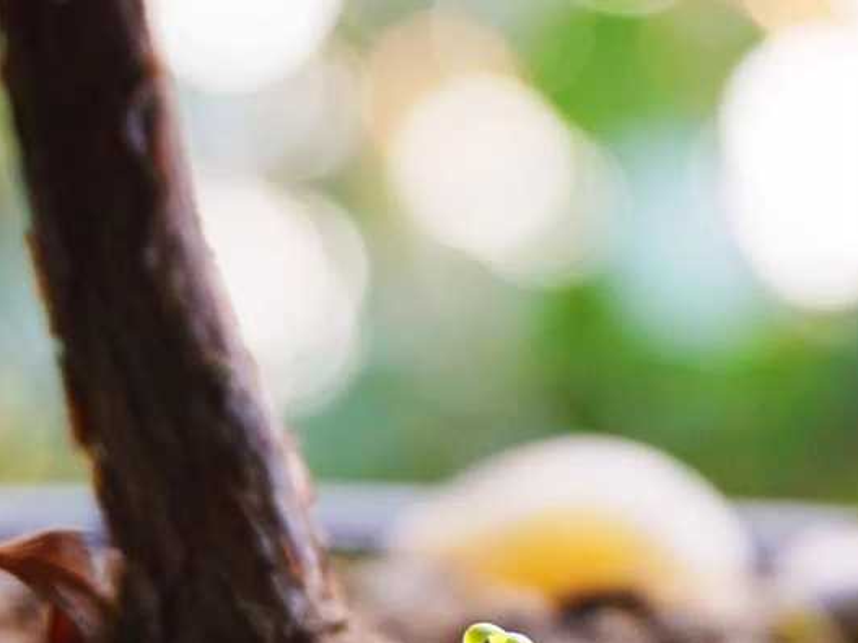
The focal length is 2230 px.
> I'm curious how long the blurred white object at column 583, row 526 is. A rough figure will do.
I make the blurred white object at column 583, row 526 about 5 centimeters.
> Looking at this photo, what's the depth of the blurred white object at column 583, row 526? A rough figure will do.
32 centimeters or so.
